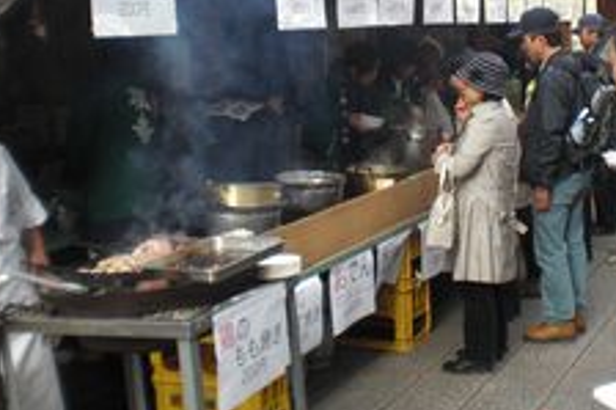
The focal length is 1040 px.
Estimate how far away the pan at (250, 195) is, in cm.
480.0
